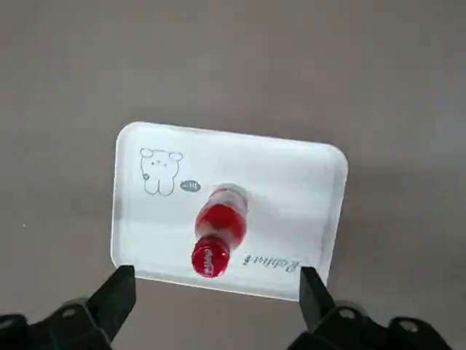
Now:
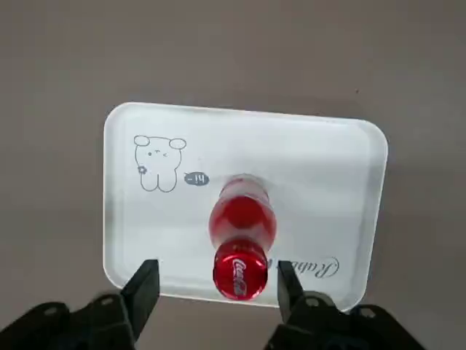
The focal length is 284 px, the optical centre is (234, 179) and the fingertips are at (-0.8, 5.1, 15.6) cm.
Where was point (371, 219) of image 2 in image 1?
[333, 225]
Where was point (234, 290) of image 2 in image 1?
[205, 271]
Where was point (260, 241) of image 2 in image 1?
[226, 238]
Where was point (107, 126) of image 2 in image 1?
[119, 140]
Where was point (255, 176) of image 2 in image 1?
[238, 186]
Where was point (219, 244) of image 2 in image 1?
[198, 239]
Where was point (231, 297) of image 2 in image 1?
[202, 276]
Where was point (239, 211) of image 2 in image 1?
[216, 216]
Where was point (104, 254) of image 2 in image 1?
[111, 243]
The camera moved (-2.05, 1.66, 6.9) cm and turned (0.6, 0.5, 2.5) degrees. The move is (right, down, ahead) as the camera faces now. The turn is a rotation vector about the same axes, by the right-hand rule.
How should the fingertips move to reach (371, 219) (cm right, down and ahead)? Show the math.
In image 1: (333, 225)
Lens distortion: small
Without the rotation = (333, 225) rotated by (-0.6, -0.5, -2.5) degrees = (332, 224)
Shift in x = 332 - 371 = -39 px
Pixels from centre = 332 - 234 = 98 px
Depth = (focal length * move right - pixels from centre * move ahead) / shift = (284 * (-2.05) - 98 * 6.9) / (-39) = (-582.2 - 676.2) / (-39) = -1258.4 / (-39) = 32.3 cm
Right of the camera ≈ 15.8 cm
Down from the camera ≈ 4.7 cm
From the fingertips = (right, down, depth) - fingertips = (15.8, 4.7, 32.3) - (-0.8, 5.1, 15.6) = (16.6, -0.4, 16.7) cm
Between the fingers? no
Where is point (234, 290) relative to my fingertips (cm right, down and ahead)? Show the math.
In image 1: (205, 271)
Lens distortion: small
Without the rotation = (205, 271) rotated by (-0.6, -0.5, -2.5) degrees = (207, 276)
Shift in x = 207 - 234 = -27 px
Pixels from centre = 207 - 234 = -27 px
Depth = (focal length * move right - pixels from centre * move ahead) / shift = (284 * (-2.05) - (-27) * 6.9) / (-27) = (-582.2 - (-186.3)) / (-27) = -395.9 / (-27) = 14.7 cm
Right of the camera = (x - centre x) * depth / focal length = (234 - 234) * 14.7 / 284 = 0.0 cm
Down from the camera = (y - centre y) * depth / focal length = (290 - 179) * 14.7 / 284 = 5.7 cm
From the fingertips = (right, down, depth) - fingertips = (0.0, 5.7, 14.7) - (-0.8, 5.1, 15.6) = (0.8, 0.6, -0.9) cm
Between the fingers? yes
